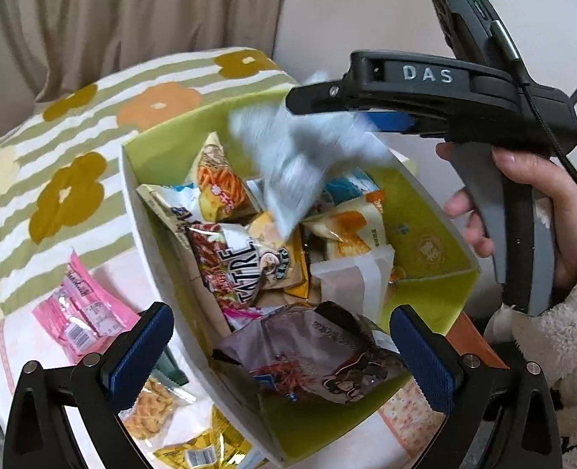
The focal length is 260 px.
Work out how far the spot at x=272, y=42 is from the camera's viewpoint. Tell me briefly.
The scene depth at the spot at x=272, y=42 is 1.006 m.
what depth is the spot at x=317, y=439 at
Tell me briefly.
The spot at x=317, y=439 is at a depth of 0.135 m.
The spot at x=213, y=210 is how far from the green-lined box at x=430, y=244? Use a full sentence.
The Euclidean distance from the green-lined box at x=430, y=244 to the spot at x=213, y=210 measures 0.221 m.
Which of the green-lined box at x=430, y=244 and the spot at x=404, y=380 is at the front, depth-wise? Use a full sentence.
The nearer to the camera, of the green-lined box at x=430, y=244 and the spot at x=404, y=380, is the spot at x=404, y=380.
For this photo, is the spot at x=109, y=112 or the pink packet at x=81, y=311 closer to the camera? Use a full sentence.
Of the pink packet at x=81, y=311 and the spot at x=109, y=112, the one nearer the lens is the pink packet at x=81, y=311.
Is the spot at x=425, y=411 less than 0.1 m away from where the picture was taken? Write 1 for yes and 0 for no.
0
